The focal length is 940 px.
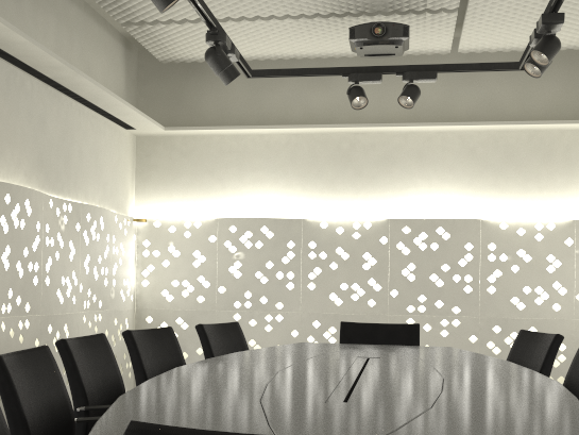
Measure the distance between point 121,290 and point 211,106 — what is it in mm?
1485

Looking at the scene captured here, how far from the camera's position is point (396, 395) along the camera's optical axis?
8.14 feet

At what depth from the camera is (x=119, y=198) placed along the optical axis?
6.50m

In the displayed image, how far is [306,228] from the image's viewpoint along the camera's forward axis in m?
6.57

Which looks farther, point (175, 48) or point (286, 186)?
point (286, 186)

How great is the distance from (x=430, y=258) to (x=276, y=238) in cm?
105

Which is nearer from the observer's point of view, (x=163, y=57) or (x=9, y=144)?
(x=9, y=144)

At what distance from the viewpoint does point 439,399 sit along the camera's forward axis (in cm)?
241

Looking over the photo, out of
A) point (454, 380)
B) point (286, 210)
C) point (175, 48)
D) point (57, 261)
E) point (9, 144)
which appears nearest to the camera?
point (454, 380)

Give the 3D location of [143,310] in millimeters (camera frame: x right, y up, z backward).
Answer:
(-1040, -660, -6657)

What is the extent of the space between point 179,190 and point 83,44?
146 centimetres

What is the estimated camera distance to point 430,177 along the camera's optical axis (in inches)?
261

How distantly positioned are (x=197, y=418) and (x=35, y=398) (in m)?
0.66

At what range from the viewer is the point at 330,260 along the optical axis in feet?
21.4

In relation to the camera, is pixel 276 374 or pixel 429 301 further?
pixel 429 301

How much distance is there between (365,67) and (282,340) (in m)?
2.24

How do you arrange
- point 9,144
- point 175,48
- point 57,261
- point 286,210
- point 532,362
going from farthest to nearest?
1. point 286,210
2. point 175,48
3. point 57,261
4. point 9,144
5. point 532,362

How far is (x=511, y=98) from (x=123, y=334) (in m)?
3.92

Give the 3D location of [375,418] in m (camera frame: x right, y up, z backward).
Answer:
(0.18, -0.43, -2.02)

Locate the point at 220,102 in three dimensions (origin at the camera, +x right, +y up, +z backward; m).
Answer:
(-0.50, 0.83, -6.86)

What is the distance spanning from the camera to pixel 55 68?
4.76 metres

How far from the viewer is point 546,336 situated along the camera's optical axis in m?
4.26

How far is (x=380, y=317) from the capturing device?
6458mm
